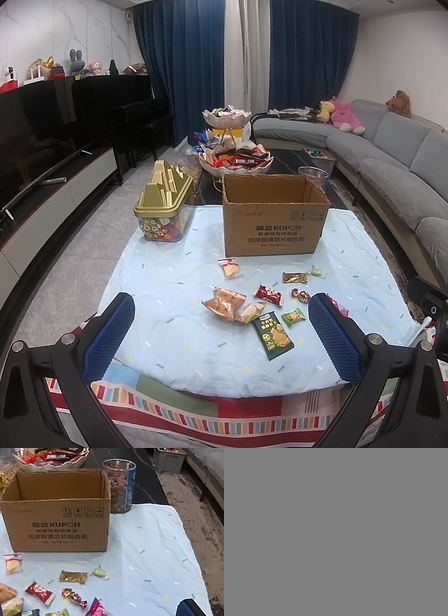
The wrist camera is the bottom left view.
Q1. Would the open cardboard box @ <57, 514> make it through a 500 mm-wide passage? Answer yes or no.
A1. yes

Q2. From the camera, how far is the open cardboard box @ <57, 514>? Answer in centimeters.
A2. 43.3 cm

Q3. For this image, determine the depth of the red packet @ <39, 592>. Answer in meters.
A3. 0.407 m

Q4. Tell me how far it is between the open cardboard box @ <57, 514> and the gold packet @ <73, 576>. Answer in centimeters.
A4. 13.8 cm

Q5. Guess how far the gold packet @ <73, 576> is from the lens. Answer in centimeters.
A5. 45.1 cm

